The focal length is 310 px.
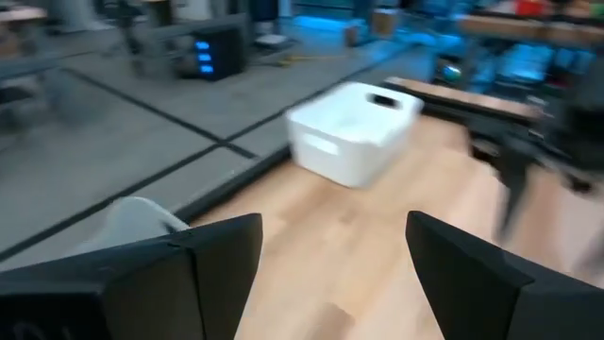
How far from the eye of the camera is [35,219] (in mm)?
1534

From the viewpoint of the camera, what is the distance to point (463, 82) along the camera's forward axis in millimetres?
1830

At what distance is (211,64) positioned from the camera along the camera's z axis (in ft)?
10.065

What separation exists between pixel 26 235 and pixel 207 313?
191.9cm

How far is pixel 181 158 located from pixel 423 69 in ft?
8.412

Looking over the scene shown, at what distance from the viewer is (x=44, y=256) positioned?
4.435ft

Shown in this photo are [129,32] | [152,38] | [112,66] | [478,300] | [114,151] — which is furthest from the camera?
[112,66]

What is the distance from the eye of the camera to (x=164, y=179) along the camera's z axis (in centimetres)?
179.6

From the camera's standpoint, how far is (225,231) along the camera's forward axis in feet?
0.268

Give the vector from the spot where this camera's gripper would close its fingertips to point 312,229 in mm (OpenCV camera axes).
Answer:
(-1, 50, 265)

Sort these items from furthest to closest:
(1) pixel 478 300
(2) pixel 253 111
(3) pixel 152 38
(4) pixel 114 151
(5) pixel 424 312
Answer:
(3) pixel 152 38 → (2) pixel 253 111 → (4) pixel 114 151 → (5) pixel 424 312 → (1) pixel 478 300

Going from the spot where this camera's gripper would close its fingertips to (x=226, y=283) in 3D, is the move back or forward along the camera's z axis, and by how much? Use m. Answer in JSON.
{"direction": "back", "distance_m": 0.035}

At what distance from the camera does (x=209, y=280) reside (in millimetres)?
66

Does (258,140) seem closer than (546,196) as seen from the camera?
No

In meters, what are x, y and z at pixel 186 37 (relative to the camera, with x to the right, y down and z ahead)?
(-1.252, -1.432, 3.204)

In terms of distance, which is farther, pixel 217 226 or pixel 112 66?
pixel 112 66

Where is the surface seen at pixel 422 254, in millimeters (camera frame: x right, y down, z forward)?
(36, 25, 94)

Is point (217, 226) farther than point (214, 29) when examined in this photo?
No

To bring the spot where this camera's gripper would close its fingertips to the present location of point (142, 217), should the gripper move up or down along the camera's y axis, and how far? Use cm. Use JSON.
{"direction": "down", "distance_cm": 2.4}

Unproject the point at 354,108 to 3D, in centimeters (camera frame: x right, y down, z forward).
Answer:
(9.1, -12.1, 56.8)

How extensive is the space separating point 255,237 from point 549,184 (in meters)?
0.508

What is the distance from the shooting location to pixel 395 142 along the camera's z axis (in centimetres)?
47.7

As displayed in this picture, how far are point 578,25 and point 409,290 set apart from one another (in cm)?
179.5

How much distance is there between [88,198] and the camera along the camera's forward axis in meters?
1.659

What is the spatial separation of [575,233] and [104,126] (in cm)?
279.2

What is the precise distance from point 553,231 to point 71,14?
552.9cm

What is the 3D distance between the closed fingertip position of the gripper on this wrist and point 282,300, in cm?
21.7
